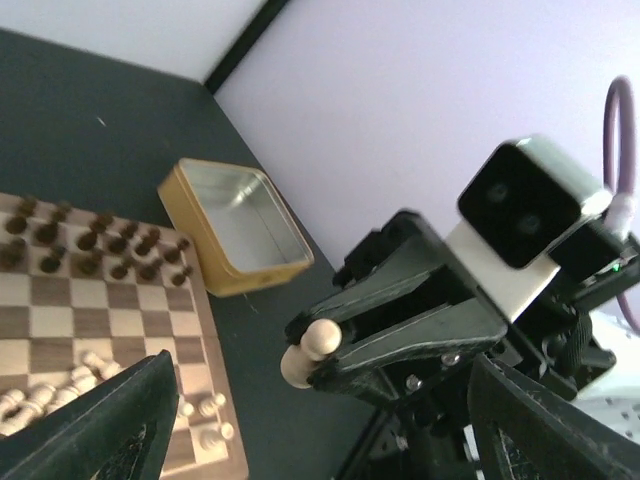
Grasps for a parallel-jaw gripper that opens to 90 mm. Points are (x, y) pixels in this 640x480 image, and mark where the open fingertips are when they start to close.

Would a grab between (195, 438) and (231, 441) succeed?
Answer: Yes

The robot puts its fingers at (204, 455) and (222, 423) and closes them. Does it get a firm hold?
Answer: Yes

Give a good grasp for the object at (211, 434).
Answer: [[197, 461], [227, 418]]

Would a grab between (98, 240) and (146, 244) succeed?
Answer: No

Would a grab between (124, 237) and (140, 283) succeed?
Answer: No

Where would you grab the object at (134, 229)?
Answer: [[113, 220], [127, 264]]

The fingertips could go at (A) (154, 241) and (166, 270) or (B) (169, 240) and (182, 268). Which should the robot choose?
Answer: B

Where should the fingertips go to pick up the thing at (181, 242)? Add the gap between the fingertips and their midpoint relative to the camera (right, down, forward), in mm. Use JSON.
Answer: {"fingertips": [[161, 243], [186, 264]], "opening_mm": 36, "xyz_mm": [-168, 13, 446]}

